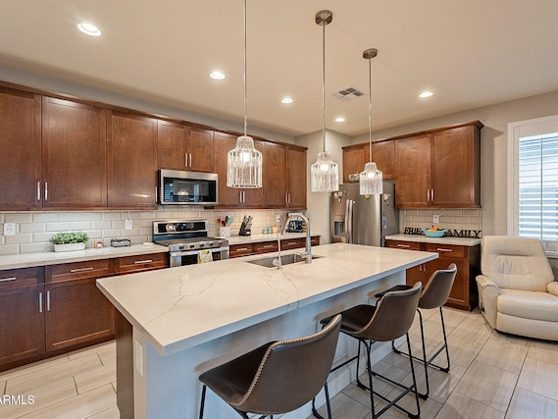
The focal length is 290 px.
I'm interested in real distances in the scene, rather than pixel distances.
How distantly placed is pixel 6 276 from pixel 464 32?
13.8ft

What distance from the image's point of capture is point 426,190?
431 cm

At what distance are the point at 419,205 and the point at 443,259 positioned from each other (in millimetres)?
895

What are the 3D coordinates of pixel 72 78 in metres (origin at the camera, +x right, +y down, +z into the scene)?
(-2.18, -1.37, 3.02)

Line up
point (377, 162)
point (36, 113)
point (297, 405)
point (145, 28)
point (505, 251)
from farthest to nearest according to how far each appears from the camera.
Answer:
point (377, 162) → point (505, 251) → point (36, 113) → point (145, 28) → point (297, 405)

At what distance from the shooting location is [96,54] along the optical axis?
2.56 meters

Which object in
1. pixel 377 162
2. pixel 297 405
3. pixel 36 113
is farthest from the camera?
pixel 377 162

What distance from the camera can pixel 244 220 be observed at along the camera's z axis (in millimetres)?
4560

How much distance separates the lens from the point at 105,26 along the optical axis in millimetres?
2183

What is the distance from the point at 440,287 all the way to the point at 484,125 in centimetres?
307

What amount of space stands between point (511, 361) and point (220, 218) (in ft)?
12.1

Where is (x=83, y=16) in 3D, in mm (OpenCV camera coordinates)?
(-1399, -1385, 2059)

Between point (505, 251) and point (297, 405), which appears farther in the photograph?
point (505, 251)

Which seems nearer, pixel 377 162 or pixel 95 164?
pixel 95 164

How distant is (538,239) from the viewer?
11.2ft

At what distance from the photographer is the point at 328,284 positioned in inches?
65.4

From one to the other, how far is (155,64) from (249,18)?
116 centimetres

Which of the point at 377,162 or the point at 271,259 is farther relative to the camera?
the point at 377,162

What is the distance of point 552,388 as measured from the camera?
2.14 metres

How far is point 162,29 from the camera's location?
223 centimetres

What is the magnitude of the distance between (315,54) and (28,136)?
273cm

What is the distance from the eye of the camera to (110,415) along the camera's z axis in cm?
191

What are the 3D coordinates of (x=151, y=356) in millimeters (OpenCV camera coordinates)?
(-552, 637, 1245)
